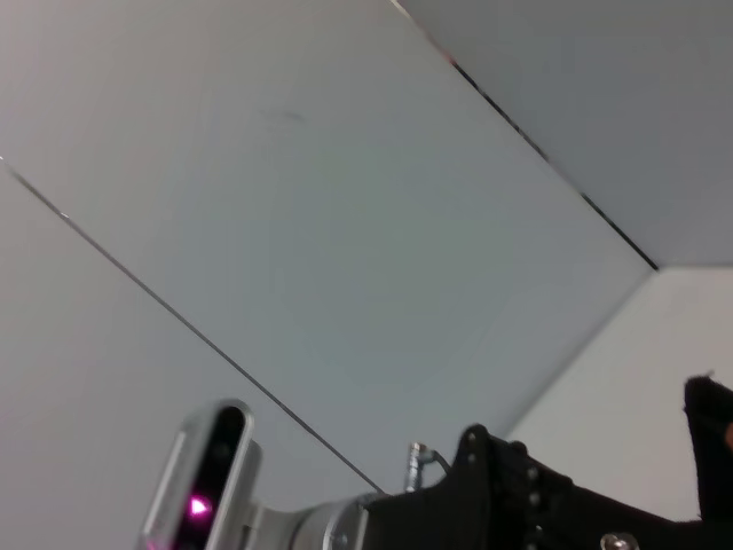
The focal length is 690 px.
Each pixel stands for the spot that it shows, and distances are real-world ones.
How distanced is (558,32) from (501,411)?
1.363ft

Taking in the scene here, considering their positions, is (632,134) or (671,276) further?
(671,276)

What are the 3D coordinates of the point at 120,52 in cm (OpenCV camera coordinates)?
(-25.8, -22.9, 71.3)

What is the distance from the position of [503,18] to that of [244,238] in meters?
0.34

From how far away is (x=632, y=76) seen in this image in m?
0.57

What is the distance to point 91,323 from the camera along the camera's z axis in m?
0.71

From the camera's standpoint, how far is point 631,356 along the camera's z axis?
2.345 ft

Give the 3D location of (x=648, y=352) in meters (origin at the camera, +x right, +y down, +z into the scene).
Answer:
(0.274, 0.076, 0.697)

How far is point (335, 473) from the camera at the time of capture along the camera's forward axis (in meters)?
0.76

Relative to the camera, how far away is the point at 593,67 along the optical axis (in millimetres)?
598

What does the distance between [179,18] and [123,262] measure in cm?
25.8

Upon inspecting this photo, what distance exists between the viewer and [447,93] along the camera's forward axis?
2.535 feet

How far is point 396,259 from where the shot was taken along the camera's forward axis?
769mm

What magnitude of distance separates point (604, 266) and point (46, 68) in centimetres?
63.9

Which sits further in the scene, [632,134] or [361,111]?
[361,111]

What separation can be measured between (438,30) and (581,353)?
39.8 cm

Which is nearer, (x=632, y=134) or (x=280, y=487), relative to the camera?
(x=632, y=134)

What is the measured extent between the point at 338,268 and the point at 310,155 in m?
0.13

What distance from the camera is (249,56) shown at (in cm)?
73.4

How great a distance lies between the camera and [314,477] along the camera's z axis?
75.5 centimetres

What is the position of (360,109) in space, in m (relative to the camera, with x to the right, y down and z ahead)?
(-0.015, -0.182, 0.756)
